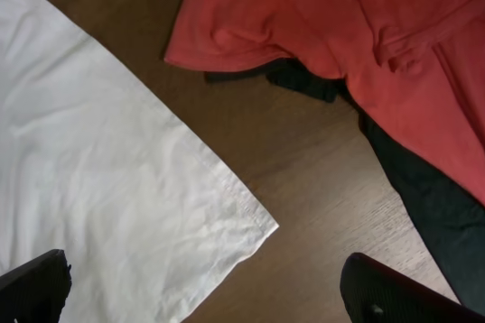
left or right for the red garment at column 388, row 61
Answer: right
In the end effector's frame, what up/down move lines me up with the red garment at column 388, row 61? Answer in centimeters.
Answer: up 4
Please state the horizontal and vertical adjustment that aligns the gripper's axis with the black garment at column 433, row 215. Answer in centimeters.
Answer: right 27, down 13
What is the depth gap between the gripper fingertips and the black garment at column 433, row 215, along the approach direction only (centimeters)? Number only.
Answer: 22
